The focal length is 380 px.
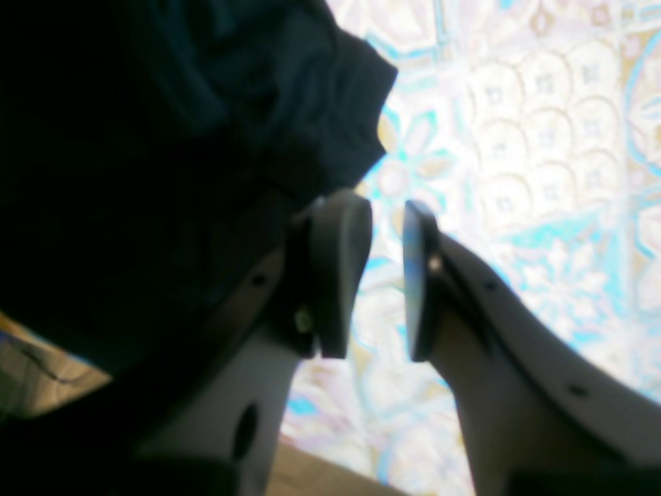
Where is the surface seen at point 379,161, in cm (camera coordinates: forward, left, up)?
(19.1, -2.6, 4.4)

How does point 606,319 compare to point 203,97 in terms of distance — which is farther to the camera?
point 606,319

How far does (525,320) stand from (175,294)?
0.170m

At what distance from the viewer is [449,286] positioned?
8.2 cm

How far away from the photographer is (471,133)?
19.3cm

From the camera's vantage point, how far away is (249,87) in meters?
0.171

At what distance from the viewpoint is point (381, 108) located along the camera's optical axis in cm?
18.5

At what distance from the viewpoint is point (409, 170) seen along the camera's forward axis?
0.636 feet

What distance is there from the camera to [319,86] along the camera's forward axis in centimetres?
17.5

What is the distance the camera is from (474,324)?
0.072 meters

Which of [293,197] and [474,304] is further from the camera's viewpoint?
[293,197]

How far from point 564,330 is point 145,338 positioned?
0.785 ft

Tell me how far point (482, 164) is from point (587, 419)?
0.172 m

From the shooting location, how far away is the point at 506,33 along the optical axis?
0.183 m

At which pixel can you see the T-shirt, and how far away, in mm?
(102,138), 176 mm

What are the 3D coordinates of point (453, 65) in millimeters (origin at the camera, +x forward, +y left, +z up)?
(184, -62, 92)
